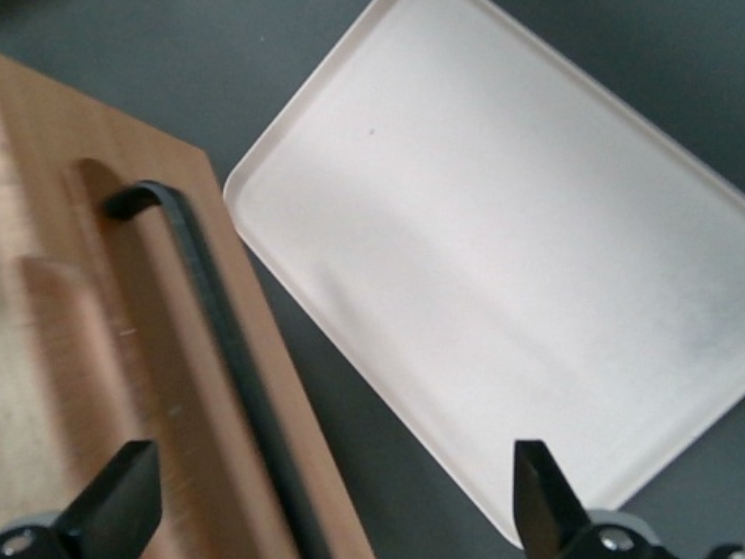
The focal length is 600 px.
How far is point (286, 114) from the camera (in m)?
0.509
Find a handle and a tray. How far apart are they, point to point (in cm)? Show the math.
Handle: at (122, 205), depth ≈ 23.8 cm
Tray: at (528, 267), depth ≈ 42.9 cm
Offset in the image plane ≈ 21.4 cm
Depth offset = 42.9 - 23.8 = 19.1 cm
Distance = √(offset in the image plane² + depth offset²) = √(21.4² + 19.1²) = 28.7 cm
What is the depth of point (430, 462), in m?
0.440
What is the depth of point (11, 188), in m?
0.203
